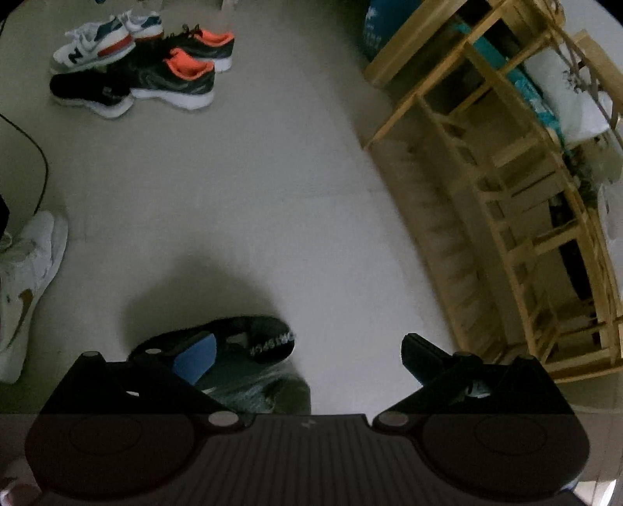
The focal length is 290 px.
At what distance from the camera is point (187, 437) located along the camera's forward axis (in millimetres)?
49

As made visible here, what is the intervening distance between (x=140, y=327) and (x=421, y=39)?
3.621ft

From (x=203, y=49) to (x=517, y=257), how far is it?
889mm

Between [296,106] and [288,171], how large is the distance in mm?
234

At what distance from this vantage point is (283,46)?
765 millimetres

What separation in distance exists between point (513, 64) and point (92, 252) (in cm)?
100.0

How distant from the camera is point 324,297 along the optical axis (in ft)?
1.733

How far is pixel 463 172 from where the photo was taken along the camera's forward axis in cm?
51.8

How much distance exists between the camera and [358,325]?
1.774ft

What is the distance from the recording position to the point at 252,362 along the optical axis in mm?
385

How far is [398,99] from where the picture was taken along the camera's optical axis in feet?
3.148

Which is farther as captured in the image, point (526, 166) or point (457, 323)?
point (526, 166)

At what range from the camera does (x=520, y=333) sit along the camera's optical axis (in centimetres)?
69.6

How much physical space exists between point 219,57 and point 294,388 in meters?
0.745

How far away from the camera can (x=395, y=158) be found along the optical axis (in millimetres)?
733

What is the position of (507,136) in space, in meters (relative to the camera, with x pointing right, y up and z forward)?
(0.842, 0.550, 0.925)

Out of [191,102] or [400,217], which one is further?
[400,217]

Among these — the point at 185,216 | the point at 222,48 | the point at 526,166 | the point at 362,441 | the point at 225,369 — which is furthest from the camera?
the point at 526,166

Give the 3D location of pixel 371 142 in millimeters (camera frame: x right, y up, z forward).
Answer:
(165, 323, 700)

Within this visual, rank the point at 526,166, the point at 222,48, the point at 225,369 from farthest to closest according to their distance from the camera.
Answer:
1. the point at 526,166
2. the point at 222,48
3. the point at 225,369

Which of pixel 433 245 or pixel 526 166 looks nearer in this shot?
pixel 433 245

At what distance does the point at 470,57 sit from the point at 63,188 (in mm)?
1048

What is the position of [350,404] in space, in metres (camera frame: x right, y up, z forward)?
(0.076, -0.251, 0.480)
